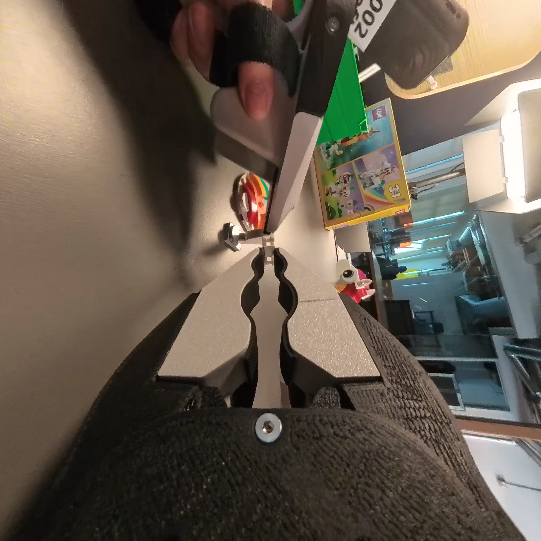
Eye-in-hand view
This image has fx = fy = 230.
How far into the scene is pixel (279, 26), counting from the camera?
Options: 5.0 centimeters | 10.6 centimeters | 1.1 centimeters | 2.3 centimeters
10.6 centimeters
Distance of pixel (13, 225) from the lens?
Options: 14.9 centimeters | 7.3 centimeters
7.3 centimeters
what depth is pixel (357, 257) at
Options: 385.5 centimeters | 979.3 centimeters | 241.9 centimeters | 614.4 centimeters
241.9 centimeters
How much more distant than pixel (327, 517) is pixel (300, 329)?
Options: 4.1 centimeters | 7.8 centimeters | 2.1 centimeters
4.1 centimeters
